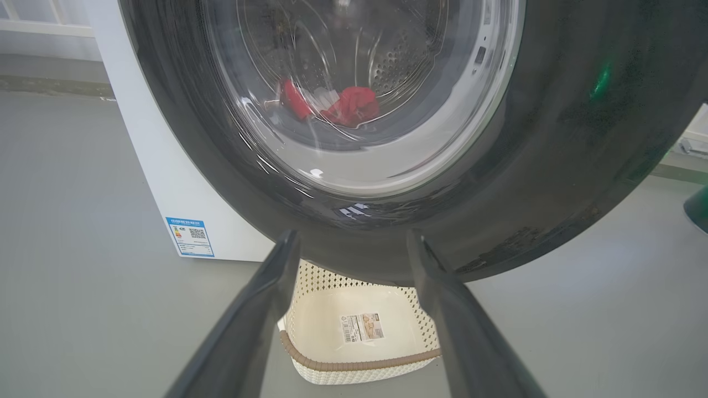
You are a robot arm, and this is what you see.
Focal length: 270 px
lens-to-blue label at (191,237) distance:
48.5 cm
lens-to-point at (410,332) distance:
53.5 cm
lens-to-point at (397,341) distance:
51.5 cm
lens-to-point at (87,366) distance:
37.6 cm
lens-to-point at (83,71) distance:
88.5 cm
lens-to-point at (99,17) distance:
27.5 cm
the point at (97,152) camera depth:
70.4 cm
camera depth of the point at (304,338):
48.6 cm
